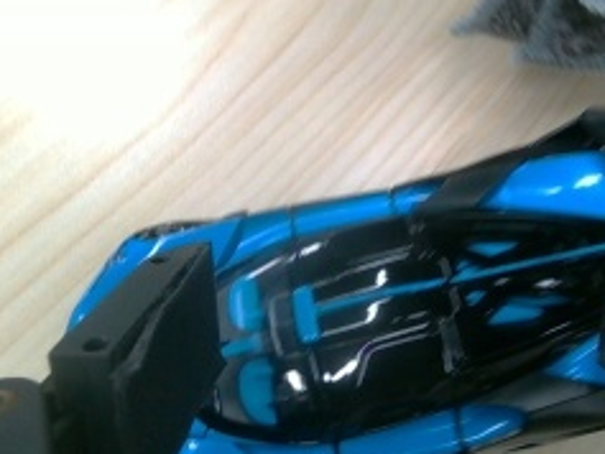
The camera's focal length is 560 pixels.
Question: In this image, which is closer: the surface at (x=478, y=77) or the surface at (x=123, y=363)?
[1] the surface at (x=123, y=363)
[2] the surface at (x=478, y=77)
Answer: 1

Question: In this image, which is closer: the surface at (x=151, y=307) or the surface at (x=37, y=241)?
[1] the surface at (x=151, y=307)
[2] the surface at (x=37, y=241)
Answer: 1

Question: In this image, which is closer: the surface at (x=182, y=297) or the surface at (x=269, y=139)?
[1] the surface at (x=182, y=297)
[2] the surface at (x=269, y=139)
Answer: 1

